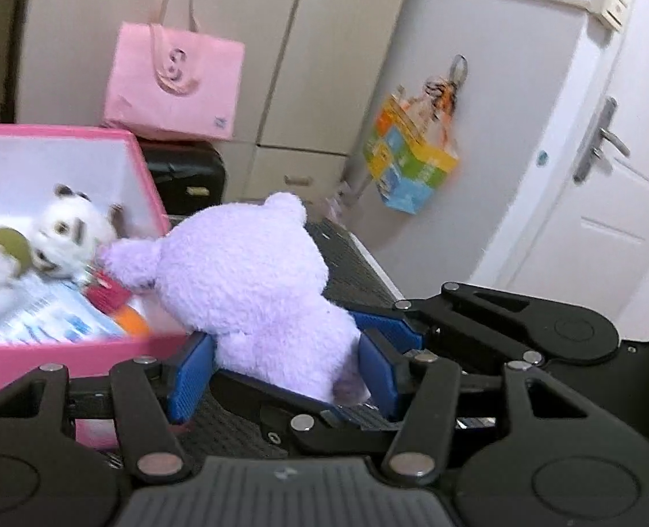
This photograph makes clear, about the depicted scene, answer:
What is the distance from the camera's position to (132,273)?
15.8 centimetres

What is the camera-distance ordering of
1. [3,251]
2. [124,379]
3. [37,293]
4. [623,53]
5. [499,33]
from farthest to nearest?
[499,33], [623,53], [37,293], [3,251], [124,379]

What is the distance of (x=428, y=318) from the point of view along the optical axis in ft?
0.579

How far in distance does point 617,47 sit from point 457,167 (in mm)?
516

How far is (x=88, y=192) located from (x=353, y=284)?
320 mm

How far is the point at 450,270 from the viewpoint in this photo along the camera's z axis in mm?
1041

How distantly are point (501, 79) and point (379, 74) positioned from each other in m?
0.502

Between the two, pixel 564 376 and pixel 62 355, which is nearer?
pixel 564 376

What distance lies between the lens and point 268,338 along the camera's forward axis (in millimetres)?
149

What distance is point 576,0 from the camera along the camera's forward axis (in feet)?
2.155

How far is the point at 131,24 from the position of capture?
0.822 metres

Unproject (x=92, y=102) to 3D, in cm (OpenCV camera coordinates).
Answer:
(-58.9, -41.3, 93.1)

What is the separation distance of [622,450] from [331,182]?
4.739ft

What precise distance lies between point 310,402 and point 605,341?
11.7 centimetres

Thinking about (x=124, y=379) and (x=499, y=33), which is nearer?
(x=124, y=379)

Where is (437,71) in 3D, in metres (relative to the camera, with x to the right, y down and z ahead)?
(0.324, -0.524, 1.078)

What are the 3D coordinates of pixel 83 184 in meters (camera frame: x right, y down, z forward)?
(-0.252, -0.082, 0.396)

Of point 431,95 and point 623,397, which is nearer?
point 623,397

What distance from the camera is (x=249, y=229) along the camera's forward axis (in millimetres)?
167

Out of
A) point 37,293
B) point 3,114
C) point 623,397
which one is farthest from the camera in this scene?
point 3,114

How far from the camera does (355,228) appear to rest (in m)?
1.425

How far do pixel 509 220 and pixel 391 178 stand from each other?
1.046 ft

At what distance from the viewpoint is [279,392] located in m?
0.133
